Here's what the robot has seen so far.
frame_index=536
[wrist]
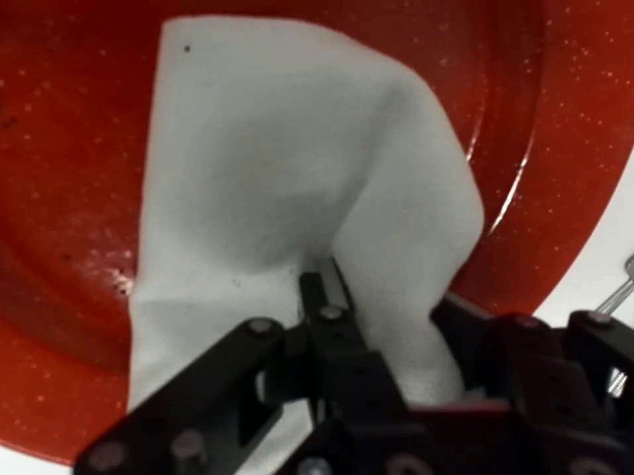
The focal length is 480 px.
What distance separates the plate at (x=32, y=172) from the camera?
14.2 centimeters
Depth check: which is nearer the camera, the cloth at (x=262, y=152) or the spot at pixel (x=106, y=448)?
The spot at pixel (x=106, y=448)
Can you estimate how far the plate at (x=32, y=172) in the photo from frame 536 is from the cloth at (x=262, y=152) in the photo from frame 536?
7.1 centimeters
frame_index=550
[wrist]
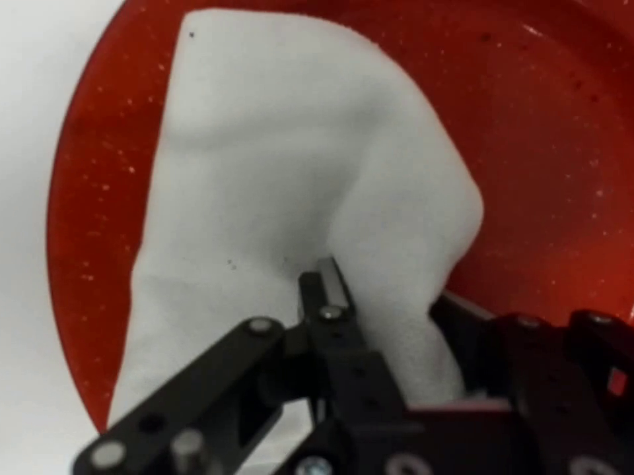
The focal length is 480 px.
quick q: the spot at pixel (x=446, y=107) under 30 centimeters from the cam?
Yes
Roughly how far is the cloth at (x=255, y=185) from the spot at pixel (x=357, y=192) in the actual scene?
3.3 centimeters
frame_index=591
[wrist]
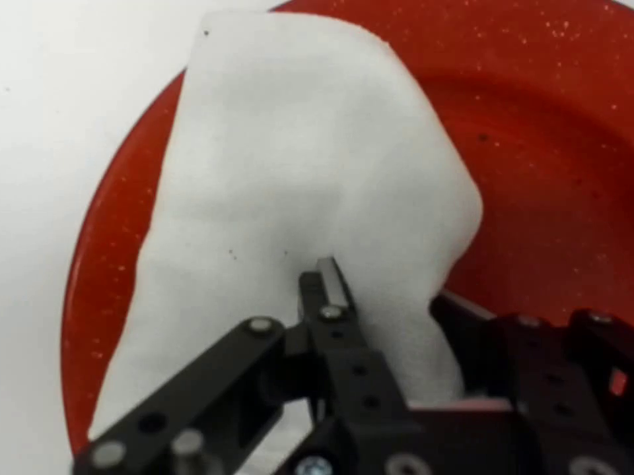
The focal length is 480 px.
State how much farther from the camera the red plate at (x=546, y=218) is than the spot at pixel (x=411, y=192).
4.8 centimeters
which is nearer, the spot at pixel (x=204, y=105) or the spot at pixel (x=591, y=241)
The spot at pixel (x=204, y=105)
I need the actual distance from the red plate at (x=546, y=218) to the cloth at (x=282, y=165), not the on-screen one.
10.7 centimeters
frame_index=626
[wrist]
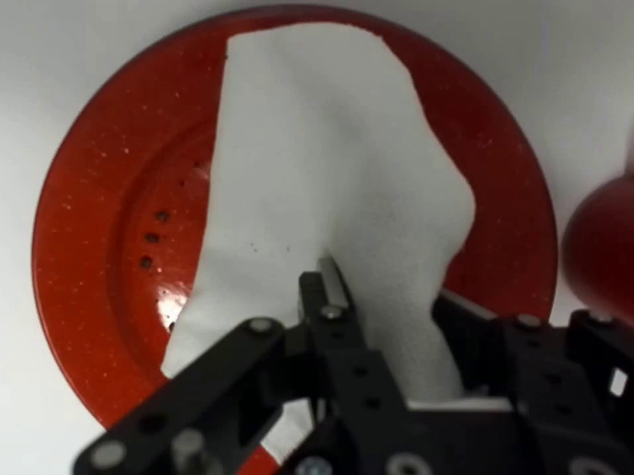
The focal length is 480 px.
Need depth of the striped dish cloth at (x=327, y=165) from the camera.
16.3 centimeters
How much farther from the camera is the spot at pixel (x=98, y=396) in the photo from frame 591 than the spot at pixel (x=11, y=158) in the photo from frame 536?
2.7 centimeters
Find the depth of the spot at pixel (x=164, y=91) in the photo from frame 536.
14.2 centimeters
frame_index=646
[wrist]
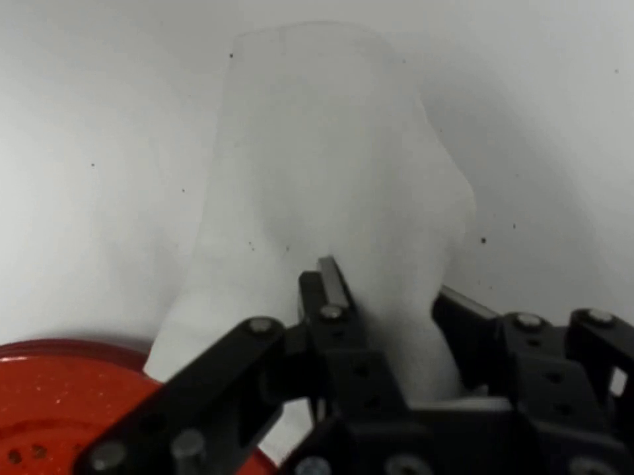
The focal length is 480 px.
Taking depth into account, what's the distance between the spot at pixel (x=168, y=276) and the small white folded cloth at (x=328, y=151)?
12.4 centimeters
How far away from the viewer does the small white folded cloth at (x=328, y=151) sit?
16.2 centimeters
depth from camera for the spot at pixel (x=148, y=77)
23.7 centimeters
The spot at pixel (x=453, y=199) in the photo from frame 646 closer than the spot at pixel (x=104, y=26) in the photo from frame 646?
Yes
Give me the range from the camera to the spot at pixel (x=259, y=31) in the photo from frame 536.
14.2 centimeters
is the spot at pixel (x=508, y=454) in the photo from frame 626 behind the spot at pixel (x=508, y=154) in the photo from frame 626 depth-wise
No
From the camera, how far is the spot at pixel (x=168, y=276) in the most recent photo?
24.3 centimeters
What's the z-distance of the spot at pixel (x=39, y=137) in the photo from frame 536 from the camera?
14.0 centimeters
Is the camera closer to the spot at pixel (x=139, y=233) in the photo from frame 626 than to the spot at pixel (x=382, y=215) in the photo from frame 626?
No
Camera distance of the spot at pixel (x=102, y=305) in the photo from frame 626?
25.0 centimeters
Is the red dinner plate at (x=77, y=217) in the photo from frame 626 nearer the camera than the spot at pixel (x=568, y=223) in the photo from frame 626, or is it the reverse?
The red dinner plate at (x=77, y=217) in the photo from frame 626
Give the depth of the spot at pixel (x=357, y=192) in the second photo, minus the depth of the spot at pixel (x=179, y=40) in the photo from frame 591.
-5.7 centimeters
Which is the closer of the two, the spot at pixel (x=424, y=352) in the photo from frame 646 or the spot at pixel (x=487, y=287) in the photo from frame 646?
The spot at pixel (x=424, y=352) in the photo from frame 646
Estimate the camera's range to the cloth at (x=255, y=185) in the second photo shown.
15.8 centimeters
